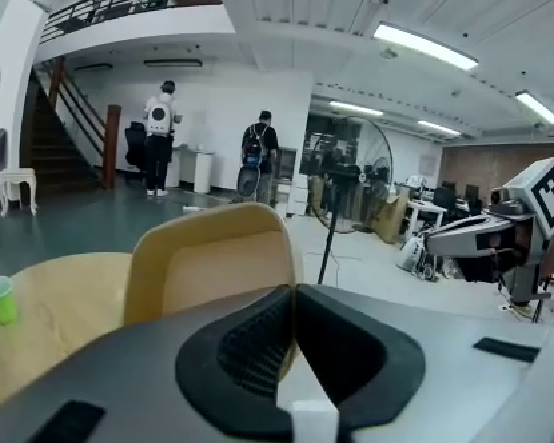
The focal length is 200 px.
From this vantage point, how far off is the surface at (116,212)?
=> 6.2 feet.
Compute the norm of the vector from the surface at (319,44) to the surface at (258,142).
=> 5.4 feet.
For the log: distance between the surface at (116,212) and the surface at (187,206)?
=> 3.0 feet.
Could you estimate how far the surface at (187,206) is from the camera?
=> 8.6 feet.
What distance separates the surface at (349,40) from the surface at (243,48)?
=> 5.8 feet.
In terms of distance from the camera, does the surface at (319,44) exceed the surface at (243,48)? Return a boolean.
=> False
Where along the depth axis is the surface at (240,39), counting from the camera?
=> 6.8 feet.
